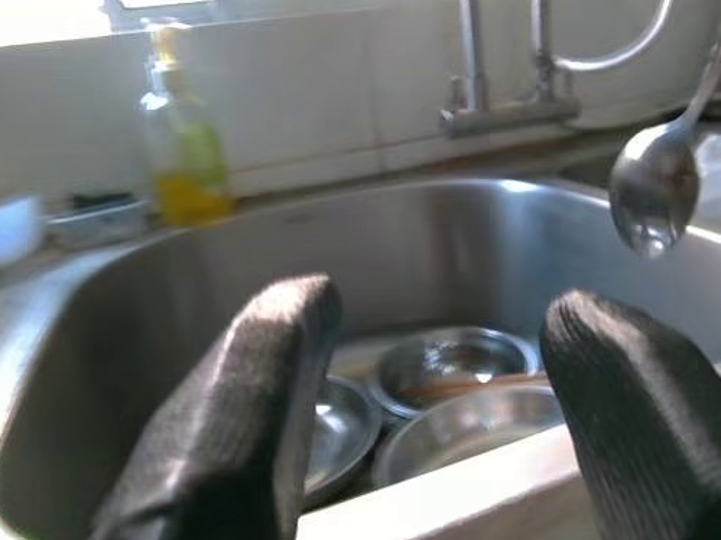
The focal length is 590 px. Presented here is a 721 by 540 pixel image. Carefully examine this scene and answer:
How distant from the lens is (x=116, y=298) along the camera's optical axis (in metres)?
0.511

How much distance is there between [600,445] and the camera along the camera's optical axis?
77 millimetres

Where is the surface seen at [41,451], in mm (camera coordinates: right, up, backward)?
(-158, -89, -304)

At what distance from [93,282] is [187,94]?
0.199 m

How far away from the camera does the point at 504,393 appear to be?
17.96 inches

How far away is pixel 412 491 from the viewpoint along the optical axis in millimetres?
194

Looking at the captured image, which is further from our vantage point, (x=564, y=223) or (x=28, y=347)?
(x=564, y=223)

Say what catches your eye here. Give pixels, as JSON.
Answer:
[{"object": "steel spoon", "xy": [653, 191]}]

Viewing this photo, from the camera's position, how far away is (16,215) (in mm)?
518

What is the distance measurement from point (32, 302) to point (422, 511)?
363 mm

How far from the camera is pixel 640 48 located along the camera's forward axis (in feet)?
1.699

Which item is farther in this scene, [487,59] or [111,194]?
[487,59]

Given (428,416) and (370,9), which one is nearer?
(428,416)

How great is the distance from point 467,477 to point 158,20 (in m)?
0.638

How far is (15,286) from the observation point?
1.575 ft

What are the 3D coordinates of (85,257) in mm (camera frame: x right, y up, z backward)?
(-238, 11, -526)

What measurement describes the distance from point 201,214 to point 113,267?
4.22 inches

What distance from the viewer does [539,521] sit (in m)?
0.173
